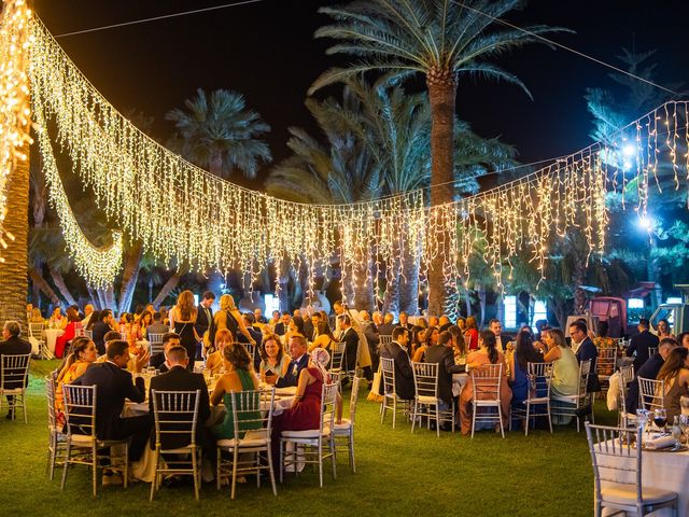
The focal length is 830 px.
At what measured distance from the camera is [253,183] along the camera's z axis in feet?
129

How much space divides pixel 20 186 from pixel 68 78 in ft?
7.30

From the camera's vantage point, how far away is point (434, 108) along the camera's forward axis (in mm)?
19078

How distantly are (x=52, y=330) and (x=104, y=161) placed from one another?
383 inches

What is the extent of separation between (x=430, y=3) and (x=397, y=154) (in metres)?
7.83

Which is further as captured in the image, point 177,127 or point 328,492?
point 177,127

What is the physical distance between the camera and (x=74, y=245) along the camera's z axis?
25953mm

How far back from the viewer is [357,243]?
26.0 metres

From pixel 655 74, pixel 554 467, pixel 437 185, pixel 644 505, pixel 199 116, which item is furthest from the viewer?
pixel 655 74

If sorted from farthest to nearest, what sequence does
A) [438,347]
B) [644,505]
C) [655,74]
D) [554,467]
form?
[655,74] → [438,347] → [554,467] → [644,505]

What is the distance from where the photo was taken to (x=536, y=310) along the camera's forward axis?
48969 mm

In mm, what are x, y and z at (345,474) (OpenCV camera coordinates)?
(6, 2248, 8664)

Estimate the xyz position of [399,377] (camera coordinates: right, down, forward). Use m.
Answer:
(0.79, 1.69, 11.83)

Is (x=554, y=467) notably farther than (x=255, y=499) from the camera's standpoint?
Yes

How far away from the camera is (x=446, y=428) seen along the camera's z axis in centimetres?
1143

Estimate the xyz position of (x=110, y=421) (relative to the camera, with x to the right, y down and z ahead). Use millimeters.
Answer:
(-2205, 1536, 7832)

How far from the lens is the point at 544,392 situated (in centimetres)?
1161

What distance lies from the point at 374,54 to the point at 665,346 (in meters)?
13.9

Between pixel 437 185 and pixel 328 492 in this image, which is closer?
pixel 328 492

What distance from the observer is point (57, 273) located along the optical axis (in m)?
36.8

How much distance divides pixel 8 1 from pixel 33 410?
7582 millimetres

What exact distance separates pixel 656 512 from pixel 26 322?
11.8m

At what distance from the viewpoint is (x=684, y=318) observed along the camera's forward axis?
21.3 metres
